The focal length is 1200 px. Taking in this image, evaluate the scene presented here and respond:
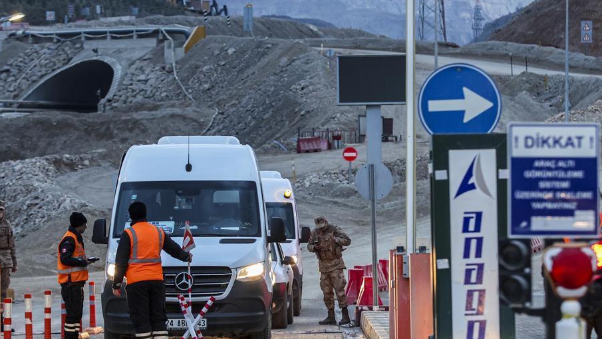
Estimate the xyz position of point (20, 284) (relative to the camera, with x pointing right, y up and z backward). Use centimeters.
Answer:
(-858, -352, -3659)

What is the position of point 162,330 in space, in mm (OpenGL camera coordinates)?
(-1616, -1881, -14007)

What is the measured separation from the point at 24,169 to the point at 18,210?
6.70m

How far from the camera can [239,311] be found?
49.0 ft

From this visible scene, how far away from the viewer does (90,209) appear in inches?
1945

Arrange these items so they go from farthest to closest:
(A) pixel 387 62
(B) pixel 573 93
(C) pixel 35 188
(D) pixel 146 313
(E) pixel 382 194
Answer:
(B) pixel 573 93
(C) pixel 35 188
(A) pixel 387 62
(E) pixel 382 194
(D) pixel 146 313

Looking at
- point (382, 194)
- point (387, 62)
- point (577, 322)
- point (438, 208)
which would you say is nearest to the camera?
point (577, 322)

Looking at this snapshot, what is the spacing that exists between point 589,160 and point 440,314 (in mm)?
2697

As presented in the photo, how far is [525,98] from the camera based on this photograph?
67.7 m

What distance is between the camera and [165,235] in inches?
562

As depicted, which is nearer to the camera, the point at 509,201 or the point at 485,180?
the point at 509,201

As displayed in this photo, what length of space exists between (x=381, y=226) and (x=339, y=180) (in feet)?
22.7

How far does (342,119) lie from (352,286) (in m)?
43.0

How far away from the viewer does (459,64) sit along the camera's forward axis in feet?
31.6

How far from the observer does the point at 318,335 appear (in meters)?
19.2

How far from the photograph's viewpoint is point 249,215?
15.9 metres

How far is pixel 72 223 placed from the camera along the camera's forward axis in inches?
640

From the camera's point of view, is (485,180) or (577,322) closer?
(577,322)

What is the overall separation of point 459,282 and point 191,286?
23.1ft

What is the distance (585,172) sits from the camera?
615cm

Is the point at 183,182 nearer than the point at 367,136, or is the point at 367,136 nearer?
the point at 183,182

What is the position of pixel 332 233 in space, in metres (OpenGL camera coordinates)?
(0.54, -1.10, -20.73)

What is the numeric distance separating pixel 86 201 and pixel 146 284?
41.2m
